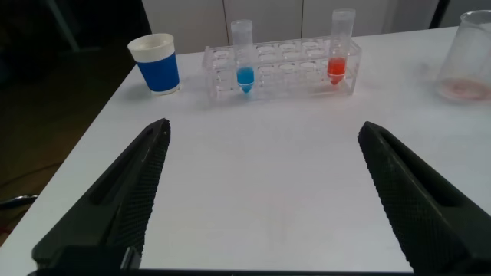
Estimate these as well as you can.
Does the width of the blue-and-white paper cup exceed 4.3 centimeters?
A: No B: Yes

B

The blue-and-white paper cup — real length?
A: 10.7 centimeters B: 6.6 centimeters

A

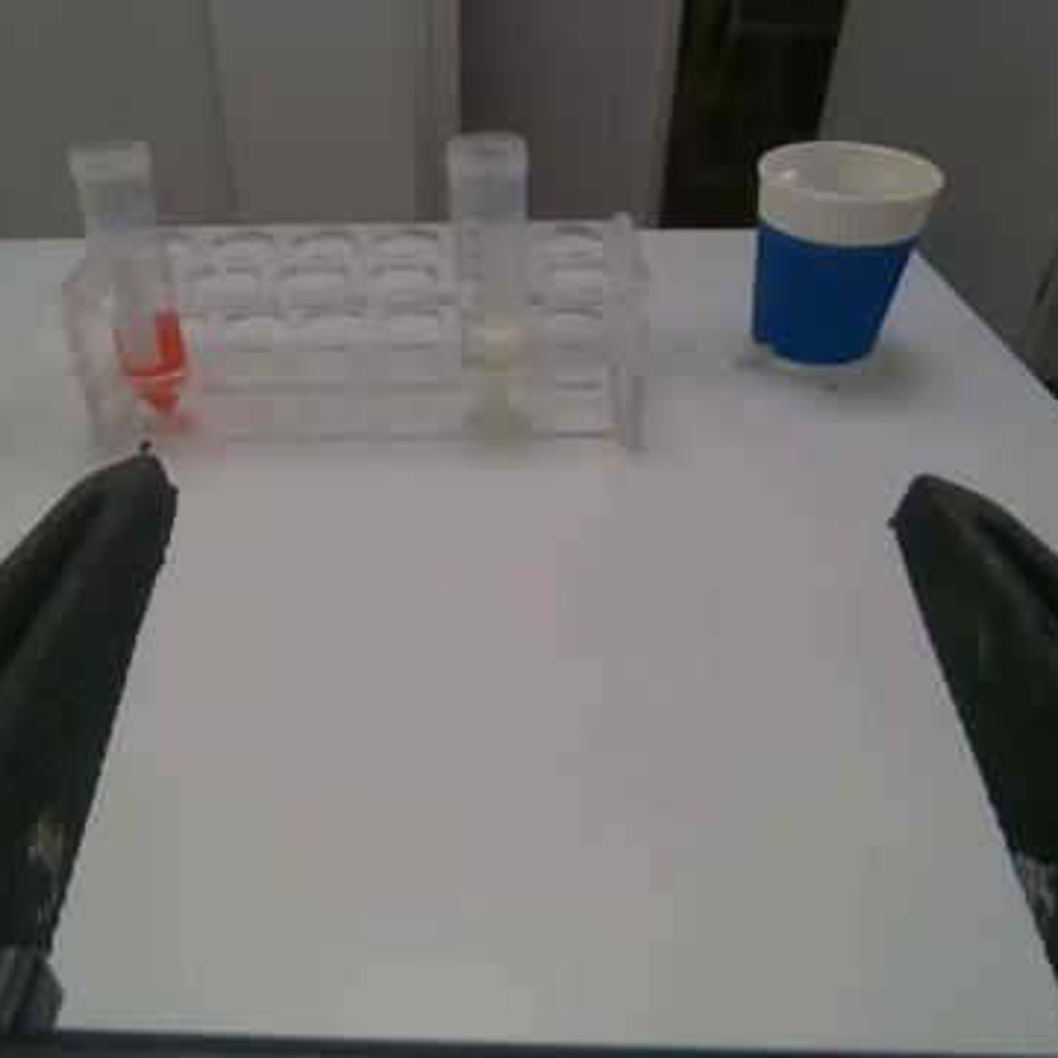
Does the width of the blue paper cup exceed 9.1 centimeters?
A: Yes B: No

B

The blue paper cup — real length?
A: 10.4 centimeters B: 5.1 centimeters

A

